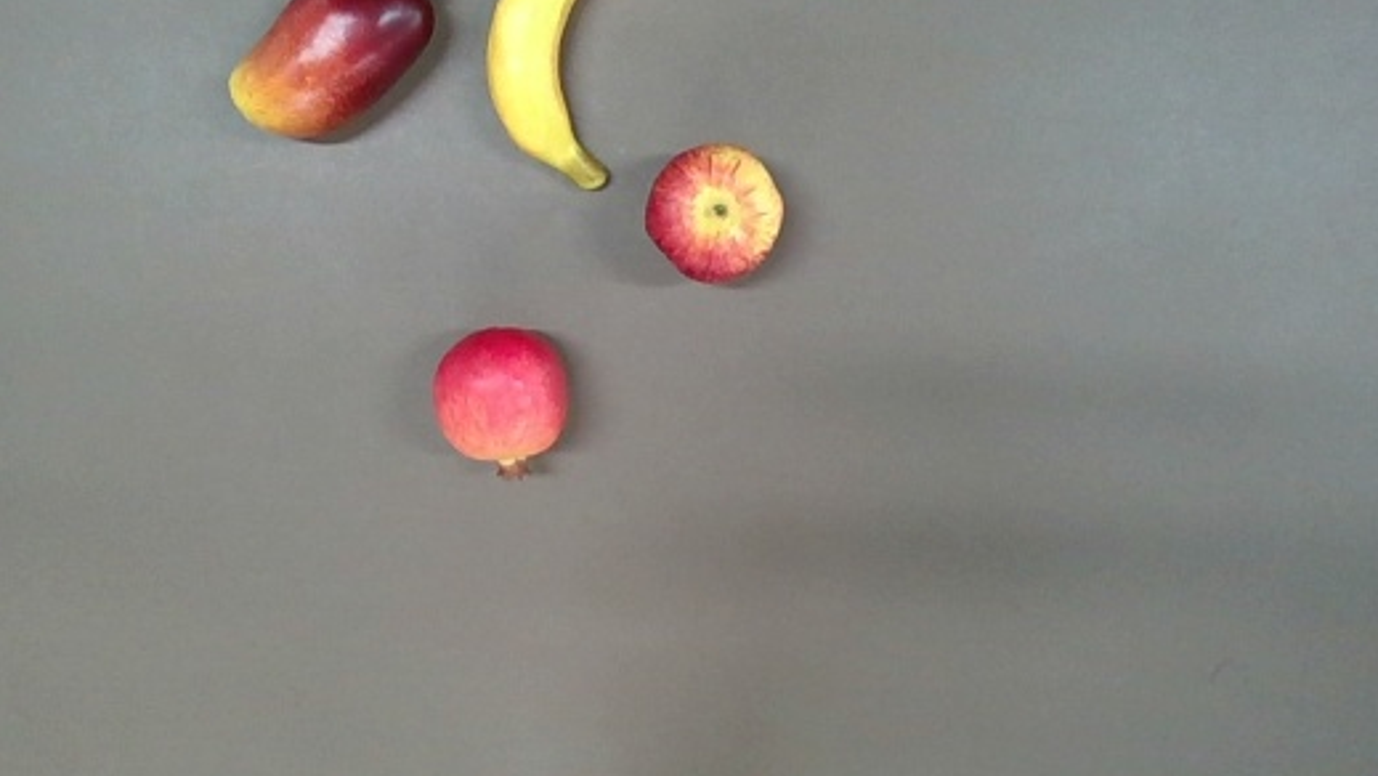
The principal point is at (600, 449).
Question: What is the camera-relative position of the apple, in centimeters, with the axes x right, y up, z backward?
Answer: [5.9, 12.5, -54.2]

